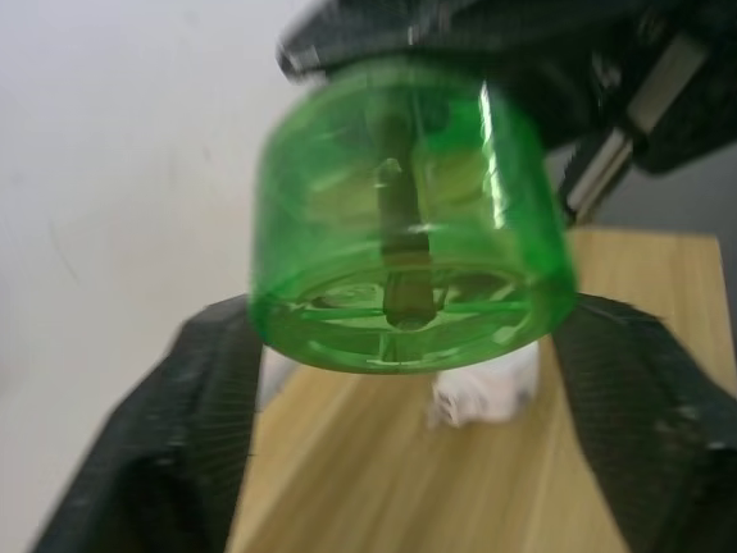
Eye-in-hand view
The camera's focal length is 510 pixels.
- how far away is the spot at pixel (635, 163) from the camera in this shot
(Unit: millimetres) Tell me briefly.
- Its depth is about 117mm.
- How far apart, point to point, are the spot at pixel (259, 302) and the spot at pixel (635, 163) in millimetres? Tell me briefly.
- About 92mm apart.
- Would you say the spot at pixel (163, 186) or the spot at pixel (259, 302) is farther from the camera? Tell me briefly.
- The farther one is the spot at pixel (163, 186).
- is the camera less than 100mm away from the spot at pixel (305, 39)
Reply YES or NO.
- YES
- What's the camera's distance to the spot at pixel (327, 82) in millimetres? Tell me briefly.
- Somewhere near 78mm.
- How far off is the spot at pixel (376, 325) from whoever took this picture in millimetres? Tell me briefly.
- Estimated at 85mm.
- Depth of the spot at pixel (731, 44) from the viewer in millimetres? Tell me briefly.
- 93mm or so.
